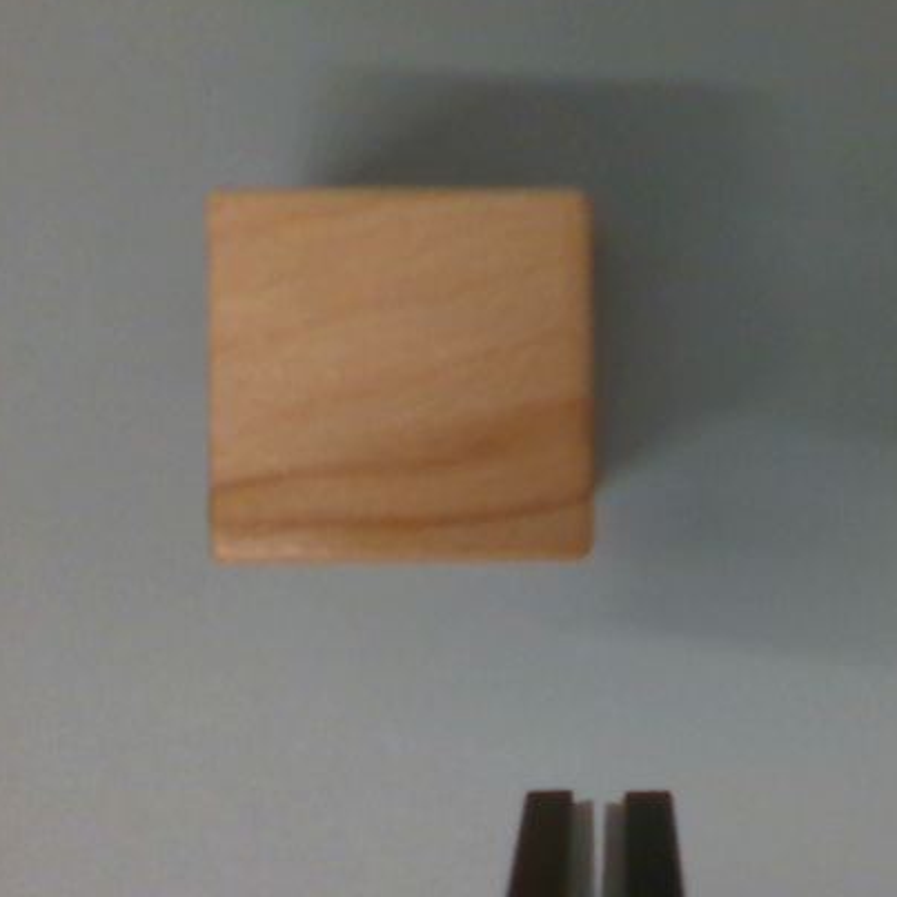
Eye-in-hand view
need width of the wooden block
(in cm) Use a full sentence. The wooden block is approximately 4.4 cm in width.
